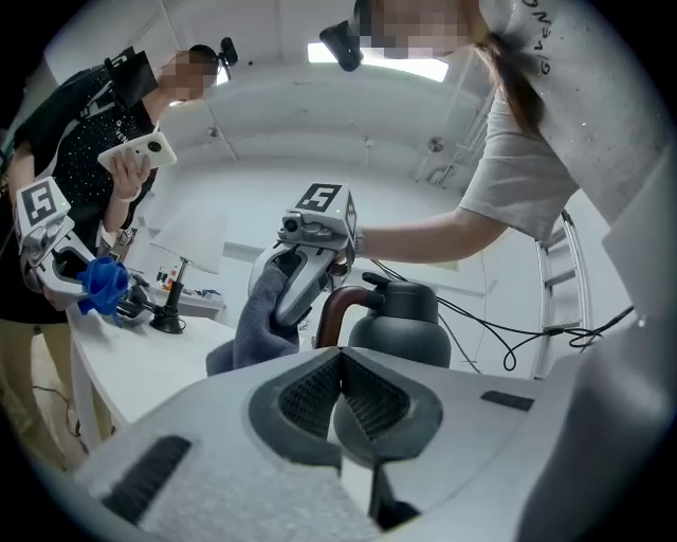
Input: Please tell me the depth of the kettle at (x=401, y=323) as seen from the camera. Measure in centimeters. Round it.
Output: Close to 16 cm.
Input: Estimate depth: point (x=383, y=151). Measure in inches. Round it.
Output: Somewhere near 80 in.
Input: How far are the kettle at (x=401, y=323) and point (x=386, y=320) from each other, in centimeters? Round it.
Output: Best guess: 2 cm.
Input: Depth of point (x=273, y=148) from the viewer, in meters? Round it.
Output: The depth is 2.19 m.
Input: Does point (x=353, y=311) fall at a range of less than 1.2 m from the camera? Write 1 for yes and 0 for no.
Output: 0
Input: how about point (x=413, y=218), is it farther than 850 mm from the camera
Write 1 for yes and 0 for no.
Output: 1
